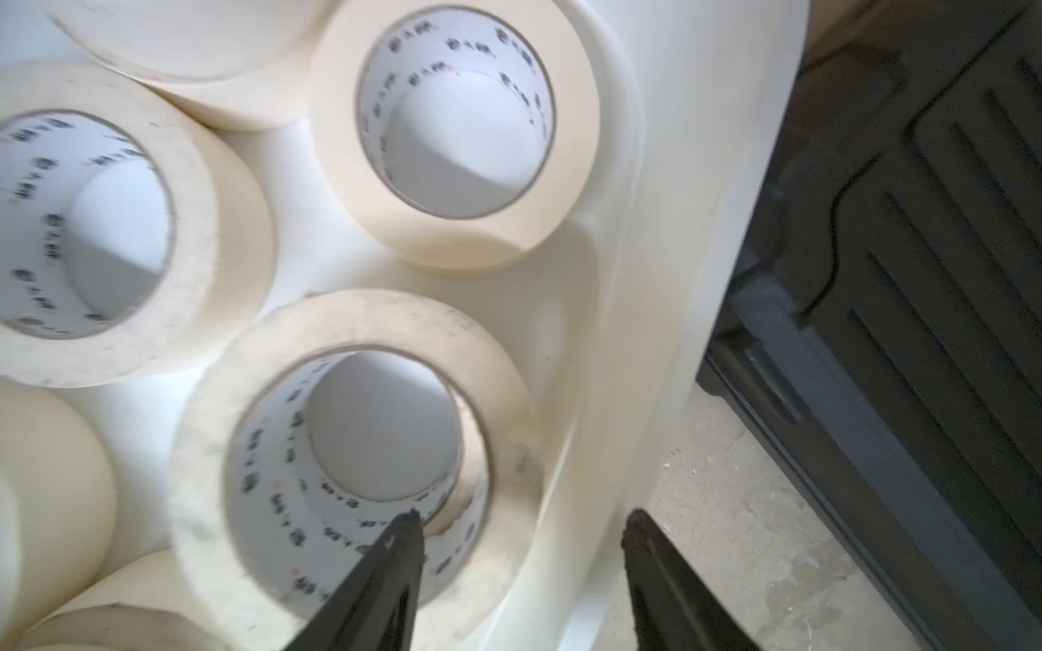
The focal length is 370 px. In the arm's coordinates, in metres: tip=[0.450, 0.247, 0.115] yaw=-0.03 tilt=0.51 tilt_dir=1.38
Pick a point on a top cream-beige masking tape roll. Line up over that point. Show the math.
Top cream-beige masking tape roll: pixel (139, 238)
Where the gripper would land: (514, 500)
Offset right in the image: about -0.173 m
Offset up in the image: about 0.091 m
Image right, in the arm's axes = (cos(yaw), sin(yaw)) = (cos(-0.03), sin(-0.03)) = (1.000, -0.030)
Image up, in the arm's axes = (-sin(yaw), cos(yaw)) = (0.030, 1.000)
Move = offset right * image right + offset up * image up = -0.173 * (1.000, -0.030) + 0.091 * (0.030, 1.000) = (-0.170, 0.096) m
Target = tip + move = (0.450, 0.247) + (-0.170, 0.096) = (0.280, 0.343) m
Length of the move = sqrt((-0.170)^2 + 0.096^2) = 0.195 m
Already lined up (within 0.02 m)? 0.195 >= 0.02, so no
